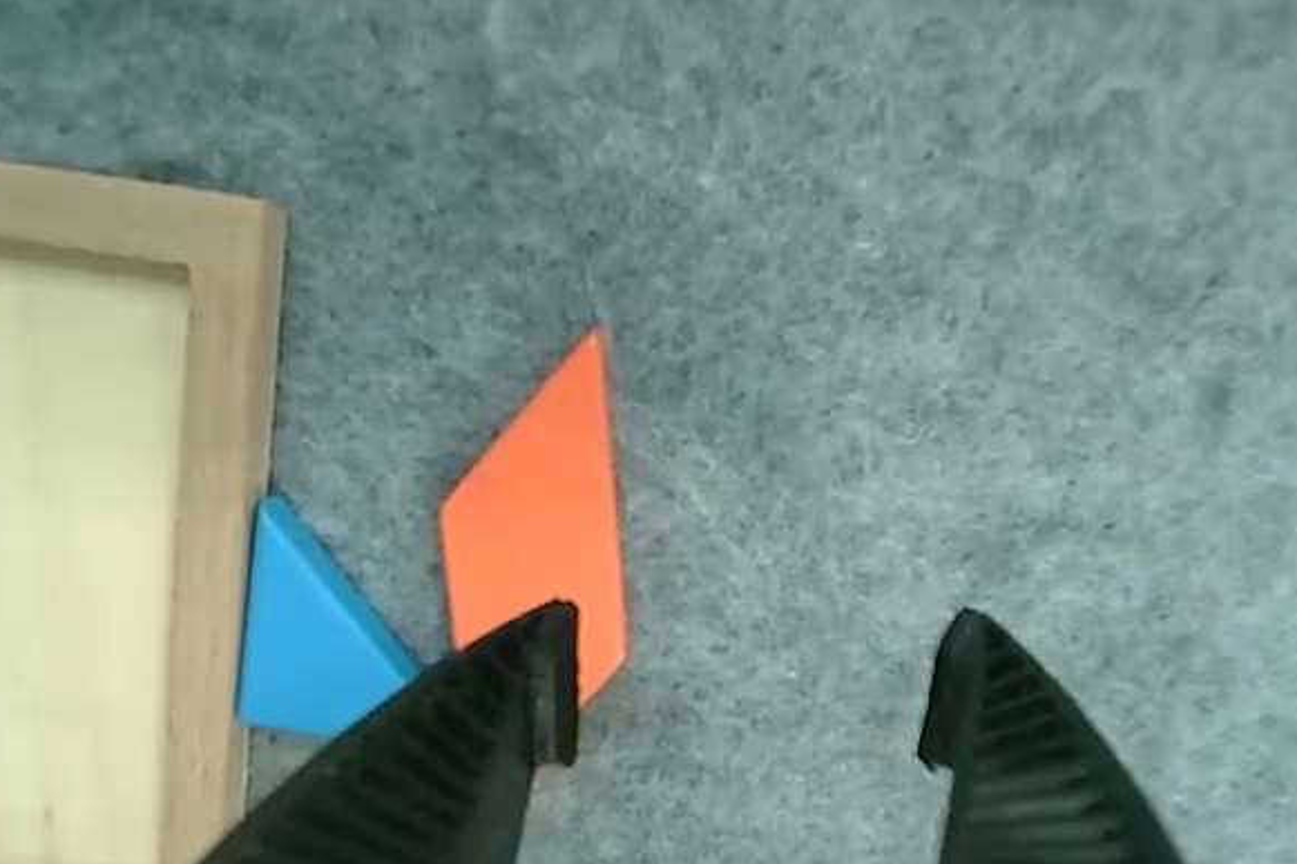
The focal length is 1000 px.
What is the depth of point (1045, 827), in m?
0.087
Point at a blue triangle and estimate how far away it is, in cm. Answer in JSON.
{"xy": [306, 632], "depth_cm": 15.0}
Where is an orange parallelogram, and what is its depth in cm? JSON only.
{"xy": [541, 521], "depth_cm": 14.7}
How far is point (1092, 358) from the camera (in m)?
0.150
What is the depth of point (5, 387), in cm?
14.9
